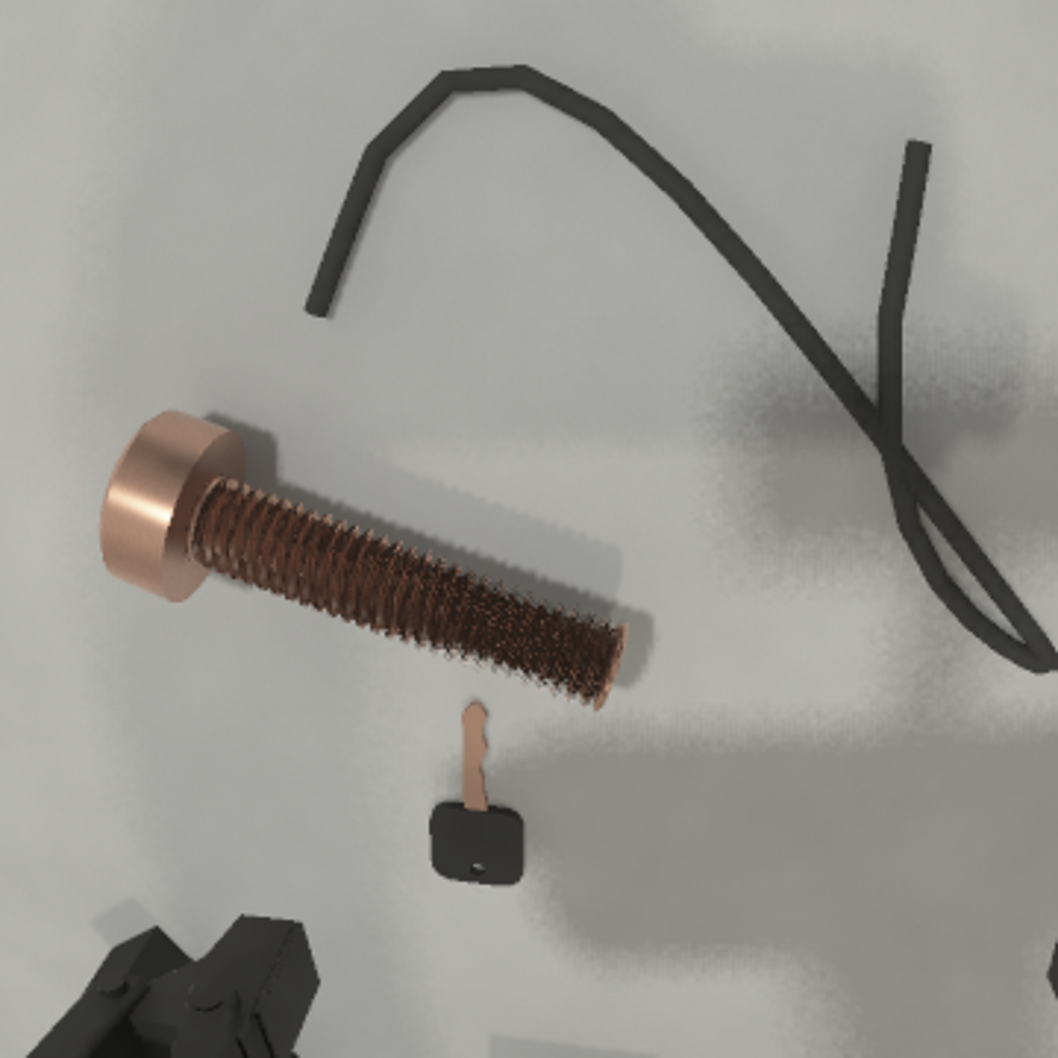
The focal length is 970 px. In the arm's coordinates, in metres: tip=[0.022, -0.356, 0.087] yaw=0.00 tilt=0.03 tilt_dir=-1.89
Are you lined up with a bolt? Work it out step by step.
Bolt: at (324, 562)
Going straight down, the gripper lands at: (684, 657)
Offset right in the image ≈ -0.070 m
Offset up in the image ≈ 0.033 m
Image right, in the arm's axes = (cos(yaw), sin(yaw)) = (cos(0.00), sin(0.00)) = (1.000, 0.000)
Image up, in the arm's axes = (-sin(yaw), cos(yaw)) = (0.000, 1.000)
Move = offset right × image right + offset up × image up = -0.070 × (1.000, 0.000) + 0.033 × (0.000, 1.000) = (-0.070, 0.033) m
New position = tip + move = (0.022, -0.356) + (-0.070, 0.033) = (-0.048, -0.323) m
Distance to move = √((-0.070)² + 0.033²) = 0.077 m
Lined up (within 0.02 m)? 0.077 ≥ 0.02, so no
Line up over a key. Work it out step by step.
Key: at (477, 821)
Going straight down, the gripper lands at: (684, 657)
Offset right in the image ≈ -0.051 m
Offset up in the image ≈ -0.045 m
Image right, in the arm's axes = (cos(yaw), sin(yaw)) = (cos(0.00), sin(0.00)) = (1.000, 0.000)
Image up, in the arm's axes = (-sin(yaw), cos(yaw)) = (0.000, 1.000)
Move = offset right × image right + offset up × image up = -0.051 × (1.000, 0.000) + (-0.045) × (0.000, 1.000) = (-0.051, -0.045) m
New position = tip + move = (0.022, -0.356) + (-0.051, -0.045) = (-0.029, -0.401) m
Distance to move = √((-0.051)² + (-0.045)²) = 0.068 m
Lined up before moving (within 0.02 m)? 0.068 ≥ 0.02, so no
